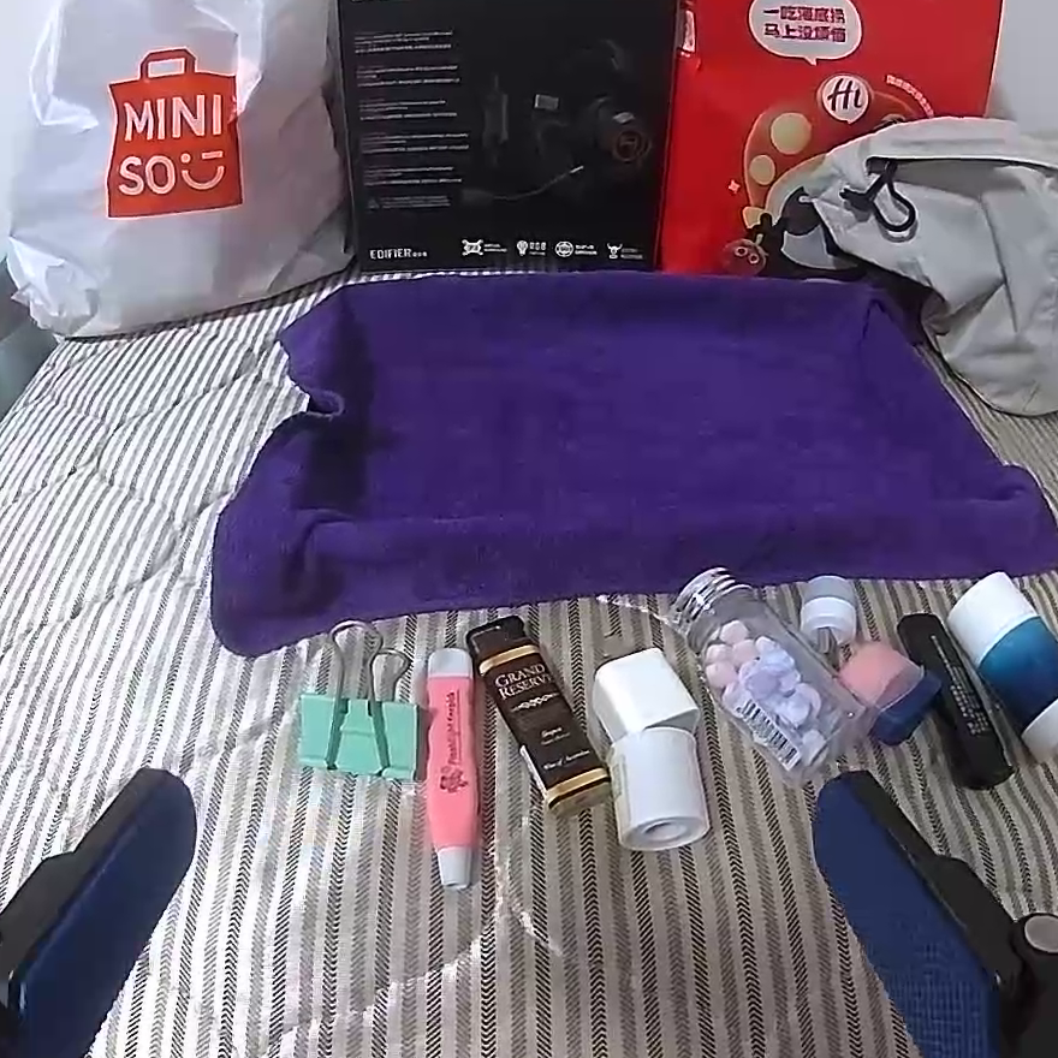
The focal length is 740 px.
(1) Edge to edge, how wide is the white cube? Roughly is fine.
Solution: Something like 3 cm.
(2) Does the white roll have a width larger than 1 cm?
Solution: yes
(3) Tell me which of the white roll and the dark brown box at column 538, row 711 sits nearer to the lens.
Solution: It's the white roll.
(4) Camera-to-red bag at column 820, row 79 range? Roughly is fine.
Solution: Somewhere near 36 cm.
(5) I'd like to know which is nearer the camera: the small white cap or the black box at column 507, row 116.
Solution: Looks like the small white cap.
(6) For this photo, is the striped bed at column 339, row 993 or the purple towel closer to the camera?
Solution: I'd say the striped bed.
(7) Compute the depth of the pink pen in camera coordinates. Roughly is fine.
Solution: Looks like 23 cm.
